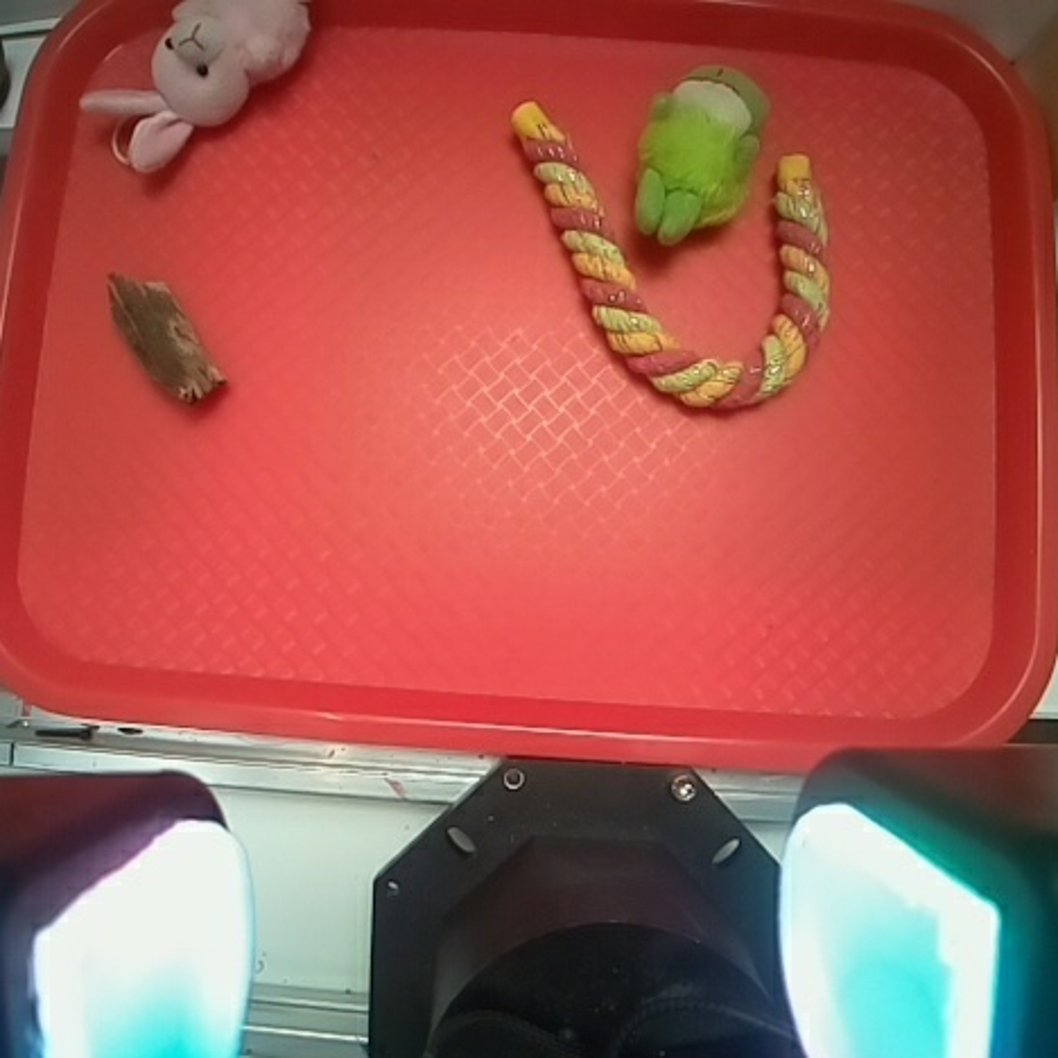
Input: Reading the objects left to right like words in a sentence, does the wood chip located at (166, 337) come after or before the green plush?
Output: before
Input: If this photo were rotated 180 degrees, would the wood chip located at (166, 337) end up left of centre?
Output: no
Input: With the origin at the green plush and x increasing to the right in the image, is the pink plush bunny's x coordinate negative or positive?
Output: negative
